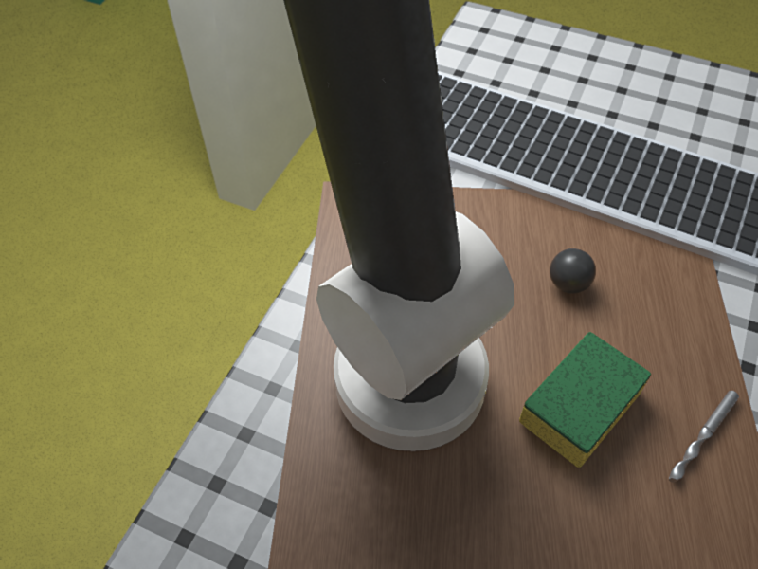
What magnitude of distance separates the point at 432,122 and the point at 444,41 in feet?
1.856

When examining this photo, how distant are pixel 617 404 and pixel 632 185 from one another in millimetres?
273

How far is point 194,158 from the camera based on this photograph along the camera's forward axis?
2.017 metres

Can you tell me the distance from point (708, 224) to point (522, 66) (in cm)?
31.2

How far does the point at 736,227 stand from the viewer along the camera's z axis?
73.8cm

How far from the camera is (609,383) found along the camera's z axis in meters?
0.614

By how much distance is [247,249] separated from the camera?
5.998ft

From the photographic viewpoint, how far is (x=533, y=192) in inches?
30.73

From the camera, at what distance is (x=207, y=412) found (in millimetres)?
639

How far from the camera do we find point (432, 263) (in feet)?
1.590

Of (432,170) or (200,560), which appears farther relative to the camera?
(200,560)

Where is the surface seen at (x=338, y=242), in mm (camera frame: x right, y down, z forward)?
(-41, -43, 750)

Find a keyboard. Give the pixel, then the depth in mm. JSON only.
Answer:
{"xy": [604, 172], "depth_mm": 784}

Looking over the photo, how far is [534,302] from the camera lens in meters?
0.705

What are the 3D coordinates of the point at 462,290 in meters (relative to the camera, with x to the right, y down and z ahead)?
(0.058, 0.004, 0.514)

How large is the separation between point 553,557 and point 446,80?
1.797 ft

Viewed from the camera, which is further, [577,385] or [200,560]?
[577,385]

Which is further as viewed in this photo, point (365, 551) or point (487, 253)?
point (365, 551)
